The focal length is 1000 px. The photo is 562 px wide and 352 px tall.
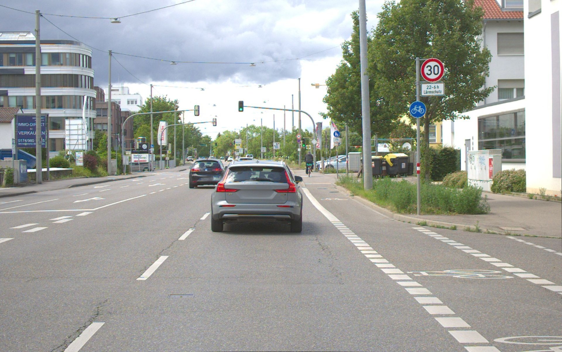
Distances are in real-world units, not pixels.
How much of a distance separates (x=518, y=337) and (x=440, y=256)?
6887 mm

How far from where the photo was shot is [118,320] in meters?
9.26

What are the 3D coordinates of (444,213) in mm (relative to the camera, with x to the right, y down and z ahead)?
(4181, 1040, 25358)

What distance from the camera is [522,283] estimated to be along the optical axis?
1214cm

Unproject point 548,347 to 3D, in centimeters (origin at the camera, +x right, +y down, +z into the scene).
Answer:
(218, 140, 813)

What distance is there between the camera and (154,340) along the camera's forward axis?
833 cm

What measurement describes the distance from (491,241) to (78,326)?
11198mm

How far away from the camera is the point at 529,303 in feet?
34.4

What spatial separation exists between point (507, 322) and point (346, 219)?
15677 mm

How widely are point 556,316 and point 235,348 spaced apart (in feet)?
11.0

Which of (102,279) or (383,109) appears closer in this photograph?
(102,279)

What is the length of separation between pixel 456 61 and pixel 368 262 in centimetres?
1506

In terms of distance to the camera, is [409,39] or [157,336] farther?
[409,39]

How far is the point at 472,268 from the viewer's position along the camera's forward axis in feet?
45.4

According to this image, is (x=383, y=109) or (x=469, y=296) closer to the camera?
(x=469, y=296)

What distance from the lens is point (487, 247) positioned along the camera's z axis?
17.2 metres

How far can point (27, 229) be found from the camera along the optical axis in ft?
65.5

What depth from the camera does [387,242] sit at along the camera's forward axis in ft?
59.0

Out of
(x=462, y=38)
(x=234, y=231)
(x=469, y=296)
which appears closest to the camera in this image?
(x=469, y=296)

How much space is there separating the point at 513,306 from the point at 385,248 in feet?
21.6

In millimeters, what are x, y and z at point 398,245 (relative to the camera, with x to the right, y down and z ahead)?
(2052, 1257, 17280)

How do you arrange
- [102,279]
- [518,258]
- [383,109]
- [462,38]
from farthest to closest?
[383,109], [462,38], [518,258], [102,279]

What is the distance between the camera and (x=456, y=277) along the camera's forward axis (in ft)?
41.6
